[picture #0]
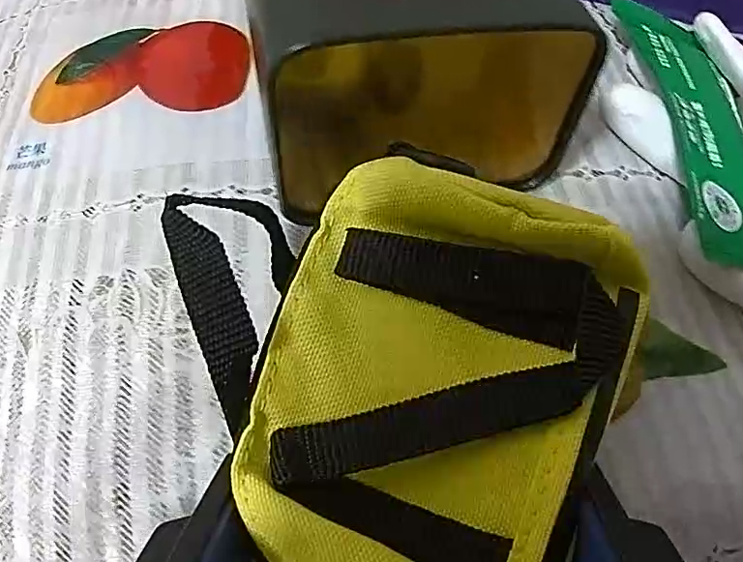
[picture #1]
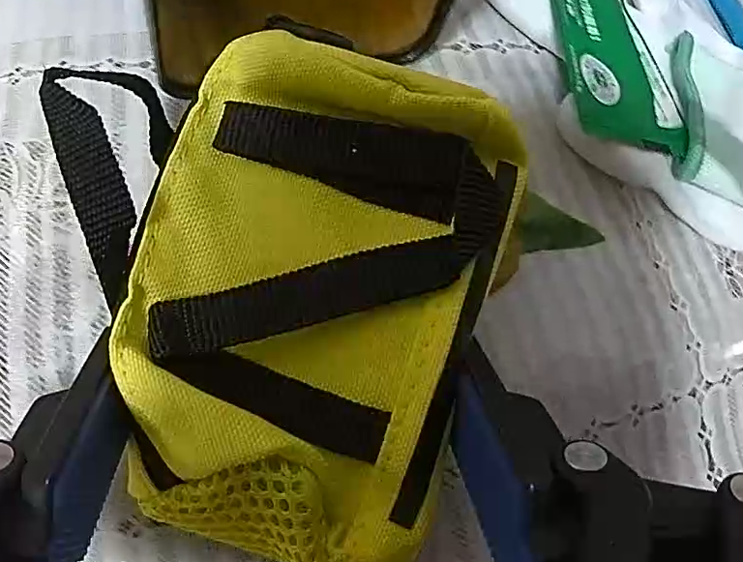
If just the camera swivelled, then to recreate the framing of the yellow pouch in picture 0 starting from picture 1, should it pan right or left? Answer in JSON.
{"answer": "left"}
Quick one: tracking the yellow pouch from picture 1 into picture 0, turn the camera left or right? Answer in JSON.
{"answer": "right"}
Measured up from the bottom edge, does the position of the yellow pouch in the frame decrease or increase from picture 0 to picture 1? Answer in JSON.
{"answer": "increase"}
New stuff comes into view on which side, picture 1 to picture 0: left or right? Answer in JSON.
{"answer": "left"}
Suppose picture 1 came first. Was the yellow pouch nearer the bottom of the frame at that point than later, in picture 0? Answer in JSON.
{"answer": "no"}
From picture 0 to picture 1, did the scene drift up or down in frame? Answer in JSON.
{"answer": "up"}
